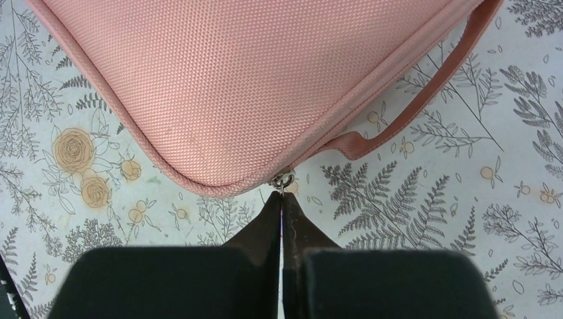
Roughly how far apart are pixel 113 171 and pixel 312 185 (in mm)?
169

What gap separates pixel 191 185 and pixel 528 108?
226 millimetres

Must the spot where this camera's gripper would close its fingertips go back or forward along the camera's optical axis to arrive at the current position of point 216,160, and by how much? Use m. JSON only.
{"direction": "back", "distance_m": 0.025}

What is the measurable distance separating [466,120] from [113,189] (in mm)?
283

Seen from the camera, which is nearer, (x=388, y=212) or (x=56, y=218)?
(x=388, y=212)

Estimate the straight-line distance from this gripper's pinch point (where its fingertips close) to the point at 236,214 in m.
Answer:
0.090

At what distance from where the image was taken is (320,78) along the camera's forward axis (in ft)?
0.371

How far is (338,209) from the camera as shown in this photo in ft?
0.710

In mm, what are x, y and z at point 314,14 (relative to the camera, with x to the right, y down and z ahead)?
(12, -57, 109)

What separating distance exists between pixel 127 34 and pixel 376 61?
0.105 metres

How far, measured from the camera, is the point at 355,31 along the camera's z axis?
0.352 ft

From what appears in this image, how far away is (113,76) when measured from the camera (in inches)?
5.08

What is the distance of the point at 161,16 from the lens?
4.68 inches

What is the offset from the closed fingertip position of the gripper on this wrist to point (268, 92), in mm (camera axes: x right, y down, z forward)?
(-6, -47, -32)

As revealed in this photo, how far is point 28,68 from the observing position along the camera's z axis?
0.824ft

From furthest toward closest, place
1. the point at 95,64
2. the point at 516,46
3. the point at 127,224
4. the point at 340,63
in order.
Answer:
the point at 127,224
the point at 516,46
the point at 95,64
the point at 340,63

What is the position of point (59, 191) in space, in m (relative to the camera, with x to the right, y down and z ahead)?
(-0.198, 0.025, 0.251)

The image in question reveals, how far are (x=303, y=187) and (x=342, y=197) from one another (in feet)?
0.099

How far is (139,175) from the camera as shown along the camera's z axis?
239 millimetres

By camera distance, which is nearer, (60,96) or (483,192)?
(483,192)

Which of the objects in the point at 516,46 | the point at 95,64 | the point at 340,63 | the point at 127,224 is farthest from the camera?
the point at 127,224

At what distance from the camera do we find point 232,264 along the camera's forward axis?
0.108ft

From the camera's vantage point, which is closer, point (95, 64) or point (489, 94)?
point (95, 64)

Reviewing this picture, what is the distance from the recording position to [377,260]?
0.033 m

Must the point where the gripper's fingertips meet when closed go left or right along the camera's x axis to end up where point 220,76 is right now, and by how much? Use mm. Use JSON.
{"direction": "left", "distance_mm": 25}

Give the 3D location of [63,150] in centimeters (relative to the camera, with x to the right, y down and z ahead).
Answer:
(-19.3, -1.1, 24.9)

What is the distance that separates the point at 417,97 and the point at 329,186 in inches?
3.49
